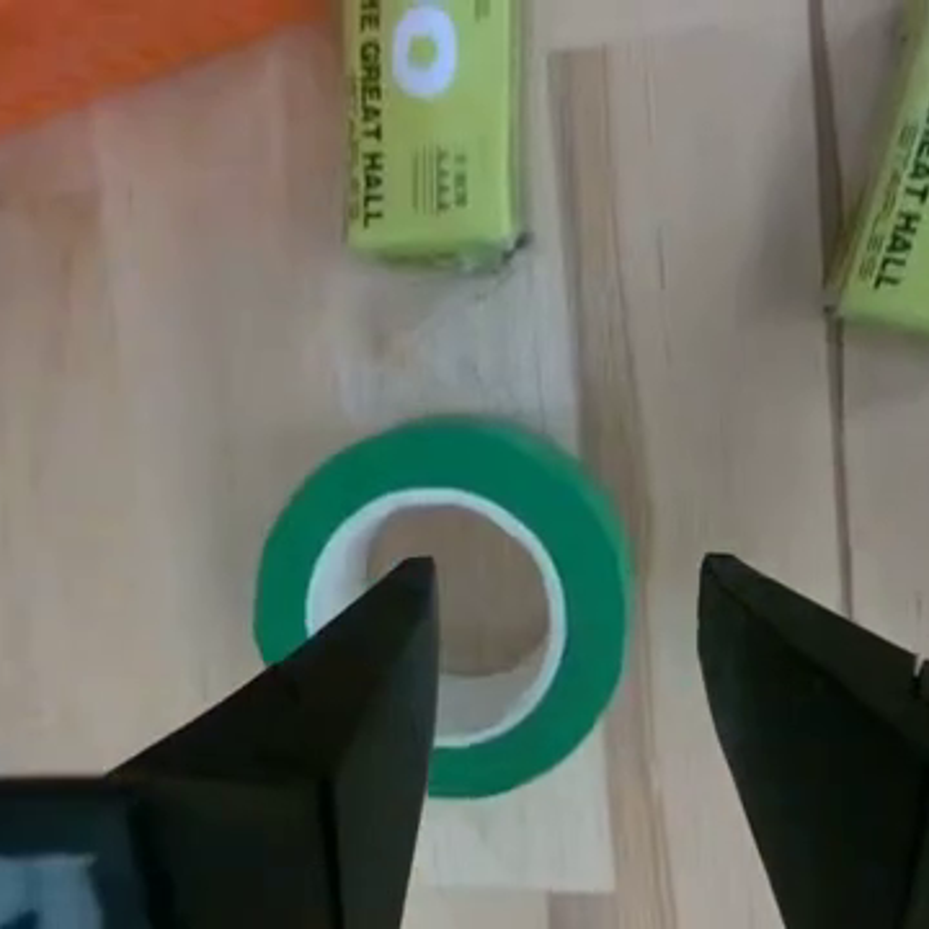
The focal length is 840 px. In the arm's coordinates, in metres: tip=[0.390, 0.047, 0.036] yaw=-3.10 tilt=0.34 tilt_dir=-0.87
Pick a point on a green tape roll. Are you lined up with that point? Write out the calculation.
Green tape roll: pixel (478, 465)
Where the gripper would land: (603, 573)
Error right in the image: about -0.019 m
Error up in the image: about 0.017 m
Image right, in the arm's axes = (cos(yaw), sin(yaw)) = (cos(-3.10), sin(-3.10)) = (-0.999, -0.042)
Image up, in the arm's axes = (-sin(yaw), cos(yaw)) = (0.042, -0.999)
Move = error right * image right + error up * image up = -0.019 * (-0.999, -0.042) + 0.017 * (0.042, -0.999) = (0.020, -0.016) m
Target = tip + move = (0.390, 0.047) + (0.020, -0.016) = (0.410, 0.031) m
Length of the move = sqrt(0.020^2 + (-0.016)^2) = 0.026 m
Lined up (within 0.02 m)? 0.026 >= 0.02, so no
